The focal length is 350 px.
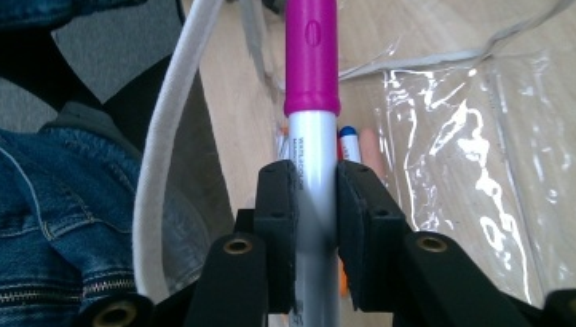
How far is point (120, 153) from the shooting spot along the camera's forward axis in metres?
0.377

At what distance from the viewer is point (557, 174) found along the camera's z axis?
28.5 cm

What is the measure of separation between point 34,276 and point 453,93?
1.163ft

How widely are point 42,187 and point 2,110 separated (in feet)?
3.675

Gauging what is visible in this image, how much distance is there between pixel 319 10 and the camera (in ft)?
0.385

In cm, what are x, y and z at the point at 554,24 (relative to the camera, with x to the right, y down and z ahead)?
(23.8, -12.4, 31.0)

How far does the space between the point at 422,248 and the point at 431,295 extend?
1.4 centimetres

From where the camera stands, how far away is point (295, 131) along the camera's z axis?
11.3 cm

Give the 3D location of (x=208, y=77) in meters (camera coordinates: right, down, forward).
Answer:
(-0.076, -0.082, 0.330)

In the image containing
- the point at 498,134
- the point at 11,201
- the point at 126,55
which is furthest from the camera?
the point at 126,55

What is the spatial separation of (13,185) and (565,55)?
0.466 m

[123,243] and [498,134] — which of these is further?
[498,134]

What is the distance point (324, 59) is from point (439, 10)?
267mm

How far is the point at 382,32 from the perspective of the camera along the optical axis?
32.5 centimetres

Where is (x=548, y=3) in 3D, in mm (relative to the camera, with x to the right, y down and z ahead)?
(235, -145, 315)

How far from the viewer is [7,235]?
0.793 ft

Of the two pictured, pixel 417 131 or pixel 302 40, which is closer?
pixel 302 40

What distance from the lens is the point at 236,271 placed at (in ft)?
0.208

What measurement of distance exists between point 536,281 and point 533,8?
0.239 meters

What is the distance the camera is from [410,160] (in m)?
0.298

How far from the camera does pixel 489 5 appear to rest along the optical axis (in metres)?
0.319

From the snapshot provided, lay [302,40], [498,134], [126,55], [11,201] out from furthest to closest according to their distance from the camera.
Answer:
1. [126,55]
2. [498,134]
3. [11,201]
4. [302,40]
